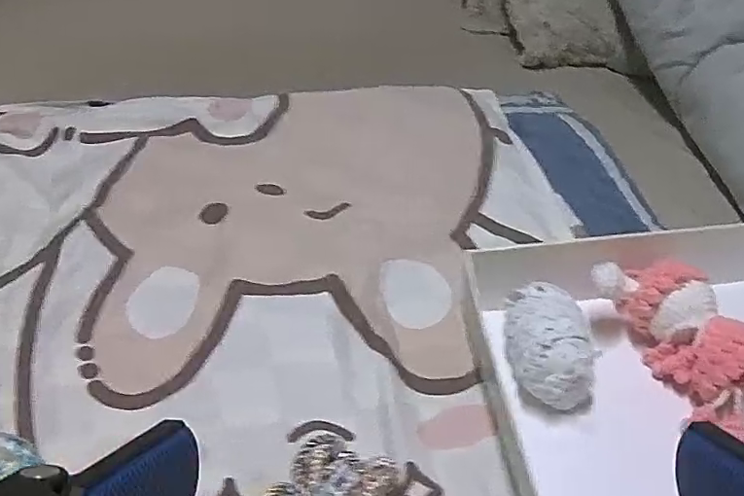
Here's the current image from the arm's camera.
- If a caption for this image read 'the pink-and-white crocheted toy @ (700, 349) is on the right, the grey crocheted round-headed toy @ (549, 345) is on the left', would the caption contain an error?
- No
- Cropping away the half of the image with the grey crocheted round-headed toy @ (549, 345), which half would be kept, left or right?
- Left
